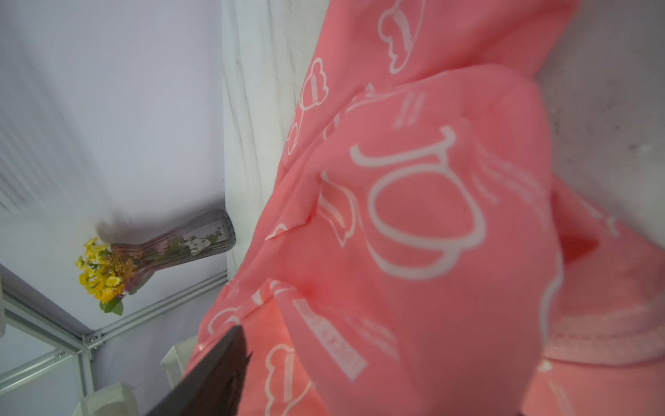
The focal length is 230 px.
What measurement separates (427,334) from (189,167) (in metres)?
0.516

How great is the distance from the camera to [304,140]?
0.566 feet

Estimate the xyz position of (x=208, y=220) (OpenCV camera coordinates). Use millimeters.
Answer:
(-291, 33, 560)

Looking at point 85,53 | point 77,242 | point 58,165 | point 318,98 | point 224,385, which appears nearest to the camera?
point 224,385

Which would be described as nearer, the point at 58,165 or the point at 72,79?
the point at 72,79

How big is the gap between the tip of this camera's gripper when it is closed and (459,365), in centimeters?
4.8

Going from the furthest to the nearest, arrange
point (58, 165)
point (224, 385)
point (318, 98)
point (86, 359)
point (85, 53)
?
1. point (86, 359)
2. point (58, 165)
3. point (85, 53)
4. point (318, 98)
5. point (224, 385)

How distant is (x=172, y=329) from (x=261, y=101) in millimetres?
766

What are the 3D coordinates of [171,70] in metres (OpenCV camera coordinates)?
(-0.236, -0.187, 0.347)

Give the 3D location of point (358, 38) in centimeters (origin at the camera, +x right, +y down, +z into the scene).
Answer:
(1.7, -9.0, 13.5)

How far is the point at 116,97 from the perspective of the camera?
0.328 m

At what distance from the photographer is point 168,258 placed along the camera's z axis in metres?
0.502

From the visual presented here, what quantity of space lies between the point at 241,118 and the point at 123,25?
163mm

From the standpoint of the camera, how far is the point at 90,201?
397 mm

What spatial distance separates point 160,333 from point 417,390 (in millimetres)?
901

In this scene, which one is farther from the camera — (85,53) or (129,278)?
(129,278)

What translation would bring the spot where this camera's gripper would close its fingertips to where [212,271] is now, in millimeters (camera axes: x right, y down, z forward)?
(-390, 155, 683)

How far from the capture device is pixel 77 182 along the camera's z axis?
0.367 m

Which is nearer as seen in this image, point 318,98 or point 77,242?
point 318,98

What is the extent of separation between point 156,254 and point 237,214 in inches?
7.08

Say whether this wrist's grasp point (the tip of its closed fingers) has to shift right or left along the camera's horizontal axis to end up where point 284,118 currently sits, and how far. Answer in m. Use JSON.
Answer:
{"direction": "left", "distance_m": 0.051}

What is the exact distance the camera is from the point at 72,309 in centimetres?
52.3

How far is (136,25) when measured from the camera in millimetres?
294

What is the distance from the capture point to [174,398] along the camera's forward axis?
61 mm

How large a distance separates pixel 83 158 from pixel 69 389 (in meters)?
0.612

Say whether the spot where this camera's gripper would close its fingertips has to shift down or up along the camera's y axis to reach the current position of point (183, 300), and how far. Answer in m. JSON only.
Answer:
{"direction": "down", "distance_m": 0.236}

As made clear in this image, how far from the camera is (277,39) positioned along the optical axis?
0.754 ft
